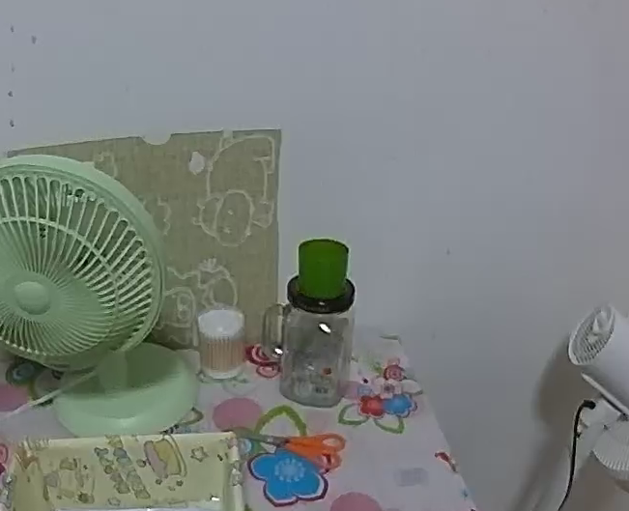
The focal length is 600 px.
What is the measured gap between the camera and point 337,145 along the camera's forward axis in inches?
27.55

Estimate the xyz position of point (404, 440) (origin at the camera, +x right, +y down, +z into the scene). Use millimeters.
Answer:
(102, 199, 628)

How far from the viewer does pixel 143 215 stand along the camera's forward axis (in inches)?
18.73

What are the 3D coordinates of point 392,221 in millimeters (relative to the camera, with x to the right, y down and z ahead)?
(100, -45, 756)

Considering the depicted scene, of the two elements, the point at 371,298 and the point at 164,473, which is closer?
the point at 164,473

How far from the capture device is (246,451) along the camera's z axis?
598mm

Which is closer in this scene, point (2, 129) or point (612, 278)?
point (2, 129)

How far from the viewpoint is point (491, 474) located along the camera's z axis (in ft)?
3.338

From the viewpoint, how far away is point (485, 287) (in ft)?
2.722

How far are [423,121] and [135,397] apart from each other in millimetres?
471

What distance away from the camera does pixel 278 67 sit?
0.646 meters

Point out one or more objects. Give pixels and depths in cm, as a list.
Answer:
- green fan (49, 277): 45.5 cm

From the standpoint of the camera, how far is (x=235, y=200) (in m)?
0.705

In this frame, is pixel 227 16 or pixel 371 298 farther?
pixel 371 298

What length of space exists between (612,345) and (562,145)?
26.9 cm

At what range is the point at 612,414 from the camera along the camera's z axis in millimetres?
759

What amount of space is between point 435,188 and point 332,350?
0.848ft

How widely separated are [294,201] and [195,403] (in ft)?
0.879
